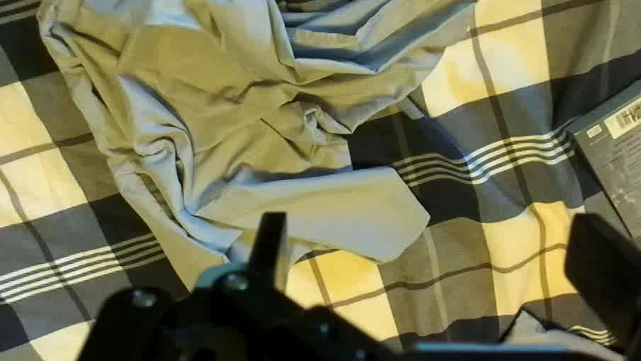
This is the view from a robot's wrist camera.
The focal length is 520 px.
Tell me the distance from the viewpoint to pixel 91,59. It's 55.6 centimeters away.
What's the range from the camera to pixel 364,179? I'd say 62.4 centimeters.
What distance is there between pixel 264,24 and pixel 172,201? 22.6 centimeters or so.
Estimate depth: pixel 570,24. The camera is 59.2 centimeters from pixel 570,24.
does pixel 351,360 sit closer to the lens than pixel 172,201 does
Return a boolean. True
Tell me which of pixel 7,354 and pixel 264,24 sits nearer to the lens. Pixel 264,24 is nearer.
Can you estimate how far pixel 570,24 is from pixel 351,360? 61.7 centimeters or so.
